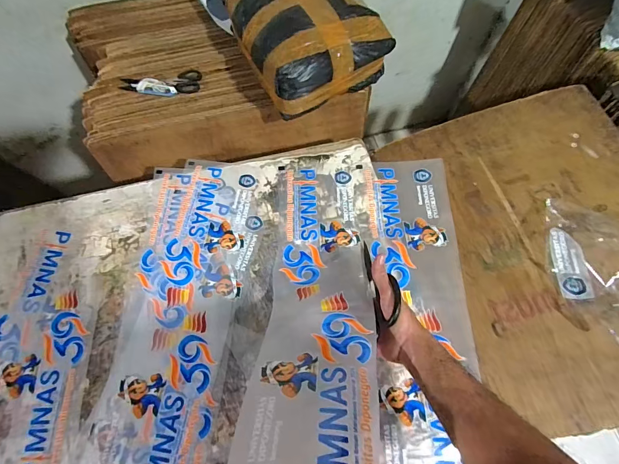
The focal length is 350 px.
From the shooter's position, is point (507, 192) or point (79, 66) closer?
point (507, 192)

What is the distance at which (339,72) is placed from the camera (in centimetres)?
61.0

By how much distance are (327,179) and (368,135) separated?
1010 millimetres

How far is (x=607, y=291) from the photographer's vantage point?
0.583 meters

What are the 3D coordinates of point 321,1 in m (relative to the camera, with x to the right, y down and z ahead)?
(0.021, -0.398, 0.579)

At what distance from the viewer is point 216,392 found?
57.3 centimetres

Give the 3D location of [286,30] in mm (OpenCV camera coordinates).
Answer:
(-40, -345, 575)

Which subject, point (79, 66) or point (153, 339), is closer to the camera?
point (153, 339)

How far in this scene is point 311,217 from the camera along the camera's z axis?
67.4cm

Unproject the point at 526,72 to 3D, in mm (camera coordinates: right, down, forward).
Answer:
(629, -466, 1011)

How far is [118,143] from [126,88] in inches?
4.82

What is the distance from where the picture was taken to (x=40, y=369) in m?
0.581

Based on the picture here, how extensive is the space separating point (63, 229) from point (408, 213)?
2.206ft

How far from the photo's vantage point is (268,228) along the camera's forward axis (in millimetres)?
667

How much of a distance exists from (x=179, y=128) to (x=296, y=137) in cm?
26.4

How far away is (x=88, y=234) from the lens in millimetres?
660

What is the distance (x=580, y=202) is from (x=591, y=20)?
1.689 ft

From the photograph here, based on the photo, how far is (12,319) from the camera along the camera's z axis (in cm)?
60.5

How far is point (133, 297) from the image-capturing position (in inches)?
24.45

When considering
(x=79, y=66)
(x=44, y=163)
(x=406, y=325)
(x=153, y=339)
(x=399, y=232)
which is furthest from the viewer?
(x=44, y=163)

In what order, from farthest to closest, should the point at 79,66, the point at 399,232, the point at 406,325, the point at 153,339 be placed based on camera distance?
the point at 79,66
the point at 399,232
the point at 153,339
the point at 406,325

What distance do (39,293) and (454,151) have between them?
0.829m

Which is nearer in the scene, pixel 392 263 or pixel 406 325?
pixel 406 325
